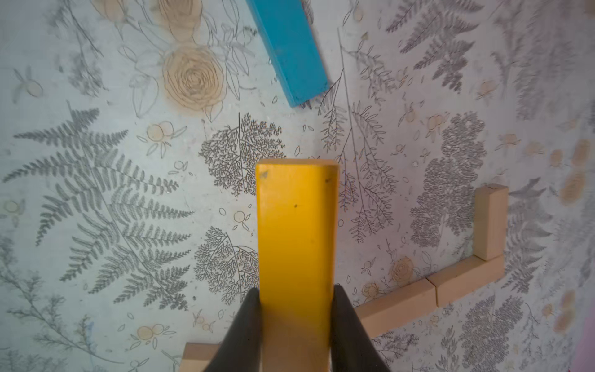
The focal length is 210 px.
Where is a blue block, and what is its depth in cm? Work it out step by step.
Pixel: (279, 17)
Edge pixels: (268, 54), (312, 36)
Size in the image = sqrt((312 - 268)^2 + (54 - 36)^2) = 48 px
Real size ≈ 3.2 cm
Depth = focal length * real size / size in the image = 210 * 3.2 / 48 = 14.0 cm
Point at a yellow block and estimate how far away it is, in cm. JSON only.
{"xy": [296, 185], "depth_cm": 7.2}
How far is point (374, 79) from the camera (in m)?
0.170
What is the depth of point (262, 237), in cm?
7.6
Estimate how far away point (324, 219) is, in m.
0.073
